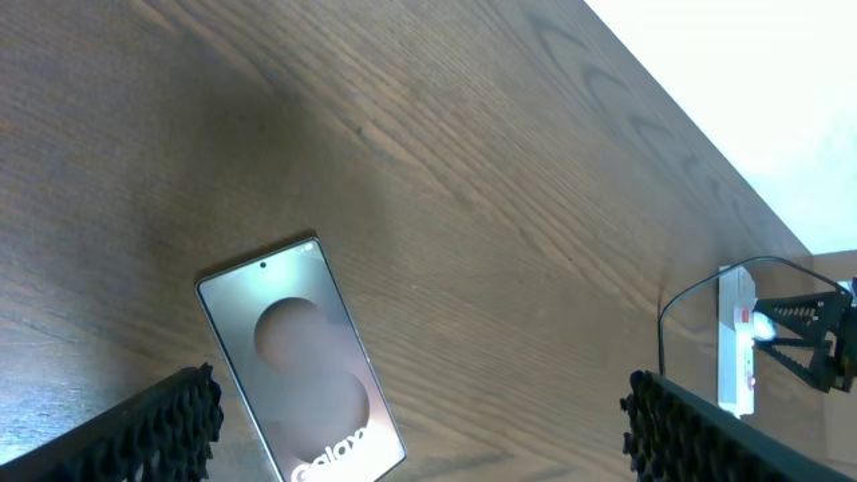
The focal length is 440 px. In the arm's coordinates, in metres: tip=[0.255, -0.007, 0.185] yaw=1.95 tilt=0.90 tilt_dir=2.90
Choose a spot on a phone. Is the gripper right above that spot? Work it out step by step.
Phone: at (272, 301)
Where the gripper would land: (230, 362)
Error right in the image ≈ 0.019 m
Error up in the image ≈ 0.034 m
Image right, in the arm's axes = (cos(yaw), sin(yaw)) = (cos(1.95), sin(1.95)) = (-0.370, 0.929)
Image up, in the arm's axes = (-sin(yaw), cos(yaw)) = (-0.929, -0.370)
Move = error right · image right + error up · image up = 0.019 · (-0.370, 0.929) + 0.034 · (-0.929, -0.370) = (-0.039, 0.005) m
Target = tip + move = (0.255, -0.007) + (-0.039, 0.005) = (0.216, -0.002) m
Length of the move = √((-0.039)² + 0.005²) = 0.039 m
Lined up (within 0.02 m)? 0.039 ≥ 0.02, so no
